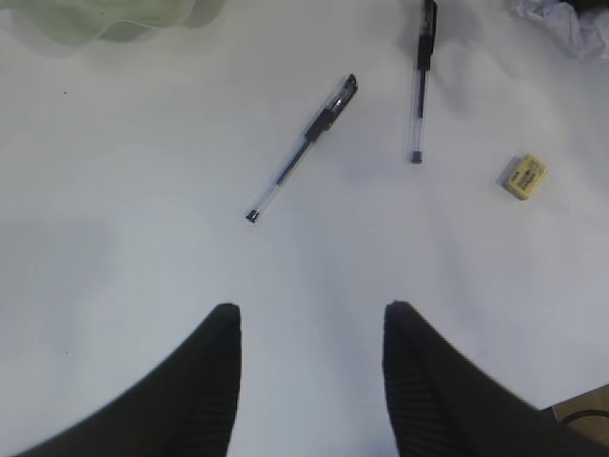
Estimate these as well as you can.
My fingers need to get to the pen seen at (x=324, y=121). Left or right, up or down, forward or back, by how much each (millimetres)? Tell me briefly.
That's 12 mm to the right, 5 mm up and 286 mm forward.

